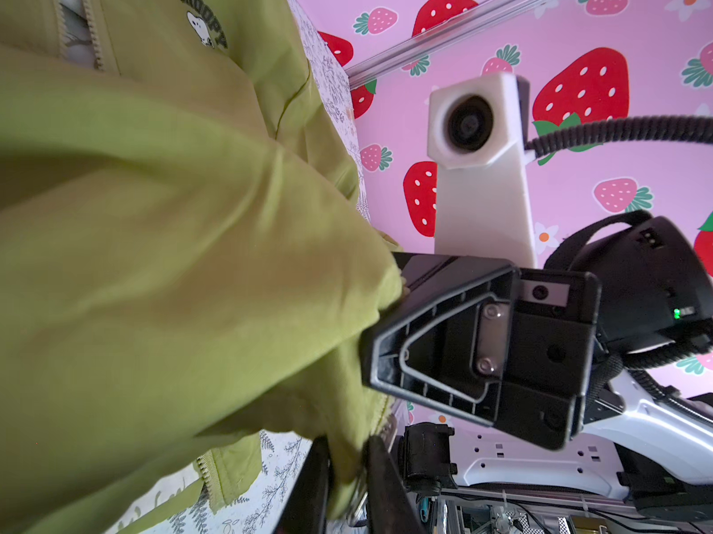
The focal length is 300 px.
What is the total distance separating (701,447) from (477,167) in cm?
32.2

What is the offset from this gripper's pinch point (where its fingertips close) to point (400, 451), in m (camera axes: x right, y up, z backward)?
(0.072, -0.215, -0.365)

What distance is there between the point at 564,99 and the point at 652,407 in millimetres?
609

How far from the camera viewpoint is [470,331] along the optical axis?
11.8 cm

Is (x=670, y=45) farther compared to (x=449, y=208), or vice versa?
(x=670, y=45)

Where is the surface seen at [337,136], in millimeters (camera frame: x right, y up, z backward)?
(-26, 154, -386)

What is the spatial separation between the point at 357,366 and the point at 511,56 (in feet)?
2.64

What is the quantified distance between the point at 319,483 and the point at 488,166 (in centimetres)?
10.8

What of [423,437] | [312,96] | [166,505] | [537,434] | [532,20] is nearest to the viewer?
[537,434]

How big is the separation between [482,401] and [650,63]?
787 millimetres

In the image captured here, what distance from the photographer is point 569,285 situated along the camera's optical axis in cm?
11.6

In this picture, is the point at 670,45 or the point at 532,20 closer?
the point at 670,45

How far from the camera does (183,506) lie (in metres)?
0.19

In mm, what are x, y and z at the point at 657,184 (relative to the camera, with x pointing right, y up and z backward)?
(563, 143, -579)

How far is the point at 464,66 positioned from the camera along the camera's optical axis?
2.308ft

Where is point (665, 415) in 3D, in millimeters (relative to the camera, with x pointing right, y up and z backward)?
(244, -110, -237)

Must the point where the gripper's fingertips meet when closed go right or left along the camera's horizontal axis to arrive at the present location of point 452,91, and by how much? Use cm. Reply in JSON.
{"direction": "right", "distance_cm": 4.0}

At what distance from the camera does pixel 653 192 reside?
0.58 metres

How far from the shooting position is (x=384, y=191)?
0.78 metres

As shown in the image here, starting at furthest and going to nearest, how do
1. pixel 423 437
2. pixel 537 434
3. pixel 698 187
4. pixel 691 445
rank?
pixel 698 187 > pixel 423 437 > pixel 691 445 > pixel 537 434

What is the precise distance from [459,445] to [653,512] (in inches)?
7.88

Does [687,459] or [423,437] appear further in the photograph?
[423,437]

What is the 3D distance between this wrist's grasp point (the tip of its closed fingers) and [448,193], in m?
0.10

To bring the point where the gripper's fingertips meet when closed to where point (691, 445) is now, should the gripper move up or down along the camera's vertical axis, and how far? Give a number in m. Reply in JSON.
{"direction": "down", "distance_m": 0.082}

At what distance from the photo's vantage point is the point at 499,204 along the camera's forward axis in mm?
115

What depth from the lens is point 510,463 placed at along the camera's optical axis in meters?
0.40

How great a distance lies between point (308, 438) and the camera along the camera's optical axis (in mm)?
86
